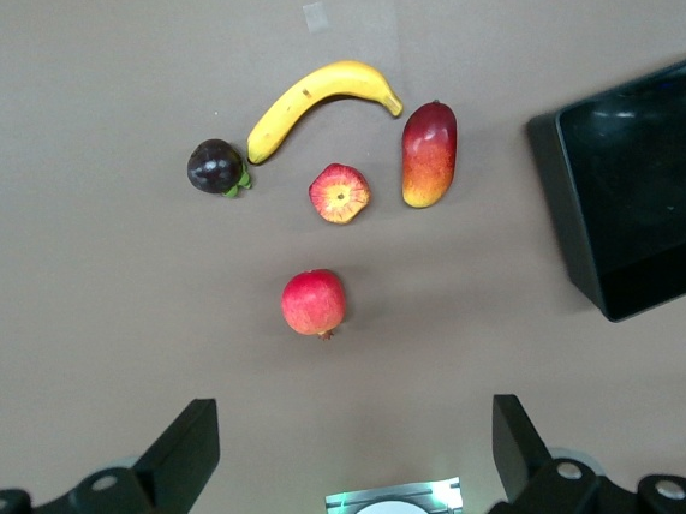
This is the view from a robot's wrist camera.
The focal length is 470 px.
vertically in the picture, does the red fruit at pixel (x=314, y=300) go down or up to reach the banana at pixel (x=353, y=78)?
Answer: up
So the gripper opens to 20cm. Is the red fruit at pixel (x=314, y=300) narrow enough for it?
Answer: yes
